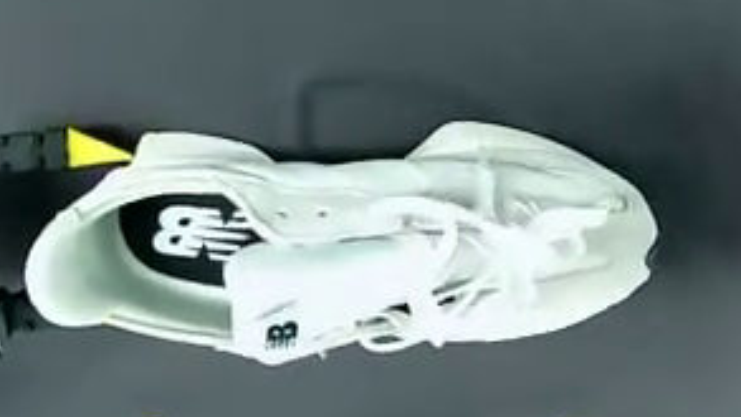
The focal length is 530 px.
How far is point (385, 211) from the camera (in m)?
0.189
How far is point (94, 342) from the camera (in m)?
0.334
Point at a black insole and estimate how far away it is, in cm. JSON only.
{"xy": [180, 236], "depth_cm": 24.5}
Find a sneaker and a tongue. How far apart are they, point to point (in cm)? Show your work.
Sneaker: pixel (489, 236), depth ≈ 19.2 cm
Tongue: pixel (299, 299), depth ≈ 16.9 cm
Offset in the image plane ≈ 7.0 cm
Depth offset = 19.2 - 16.9 = 2.3 cm
Straight-line distance = sqrt(offset in the image plane^2 + depth offset^2) = sqrt(7.0^2 + 2.3^2) = 7.4 cm
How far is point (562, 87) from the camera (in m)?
0.259
